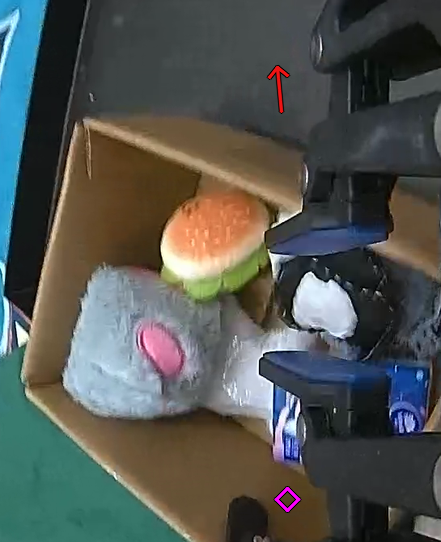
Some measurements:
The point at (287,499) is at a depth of 28.6cm.
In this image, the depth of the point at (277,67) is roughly 31.2cm.
